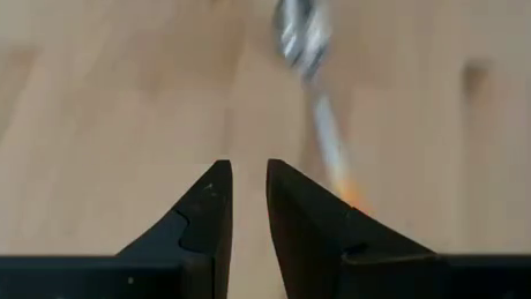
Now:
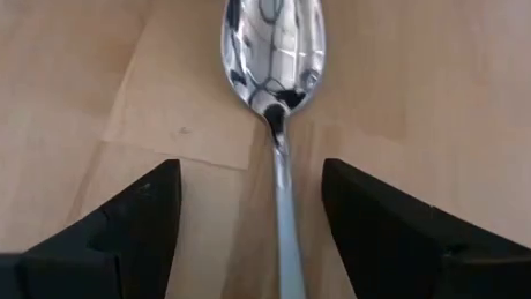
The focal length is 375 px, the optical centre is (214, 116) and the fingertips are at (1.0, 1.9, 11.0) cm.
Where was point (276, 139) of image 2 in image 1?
[311, 83]
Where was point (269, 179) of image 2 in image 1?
[309, 114]
